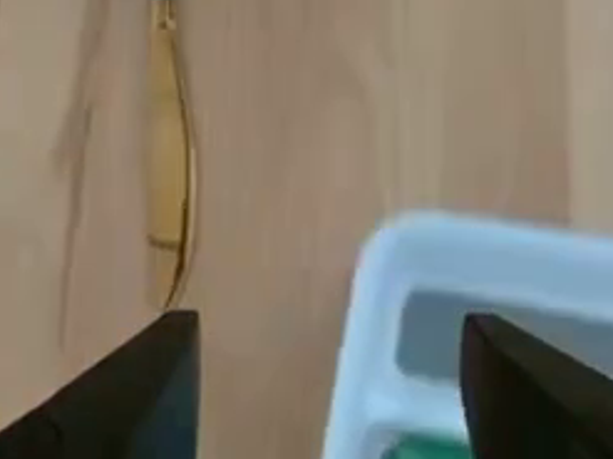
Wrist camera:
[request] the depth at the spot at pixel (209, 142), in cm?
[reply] The depth is 31.5 centimetres.
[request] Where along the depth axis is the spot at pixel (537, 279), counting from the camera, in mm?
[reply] 276 millimetres from the camera.
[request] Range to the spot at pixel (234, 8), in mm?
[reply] Roughly 327 millimetres from the viewpoint.
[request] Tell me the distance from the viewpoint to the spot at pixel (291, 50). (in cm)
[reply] That's 32.1 centimetres.
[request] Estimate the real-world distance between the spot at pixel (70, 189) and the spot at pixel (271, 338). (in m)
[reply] Around 0.099 metres.
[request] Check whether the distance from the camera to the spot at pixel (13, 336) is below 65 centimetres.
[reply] Yes.
